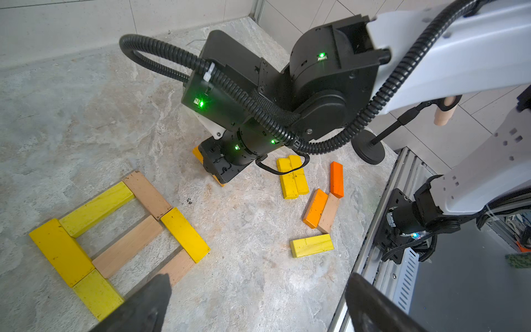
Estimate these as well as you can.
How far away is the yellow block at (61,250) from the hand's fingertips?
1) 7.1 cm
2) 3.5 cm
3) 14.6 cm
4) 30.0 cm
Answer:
4
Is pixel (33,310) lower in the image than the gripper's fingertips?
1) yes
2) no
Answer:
1
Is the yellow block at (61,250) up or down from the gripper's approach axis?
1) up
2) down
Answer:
2
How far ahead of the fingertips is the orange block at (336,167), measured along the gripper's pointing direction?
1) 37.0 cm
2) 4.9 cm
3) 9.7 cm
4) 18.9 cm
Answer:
1
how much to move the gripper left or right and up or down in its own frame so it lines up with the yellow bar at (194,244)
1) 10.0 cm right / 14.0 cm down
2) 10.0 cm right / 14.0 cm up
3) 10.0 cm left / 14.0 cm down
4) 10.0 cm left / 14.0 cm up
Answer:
3
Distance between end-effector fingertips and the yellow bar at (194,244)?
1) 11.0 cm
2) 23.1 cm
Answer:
2
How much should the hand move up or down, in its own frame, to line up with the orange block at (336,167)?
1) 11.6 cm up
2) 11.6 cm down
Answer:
2
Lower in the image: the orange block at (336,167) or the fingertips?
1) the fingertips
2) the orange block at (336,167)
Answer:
1
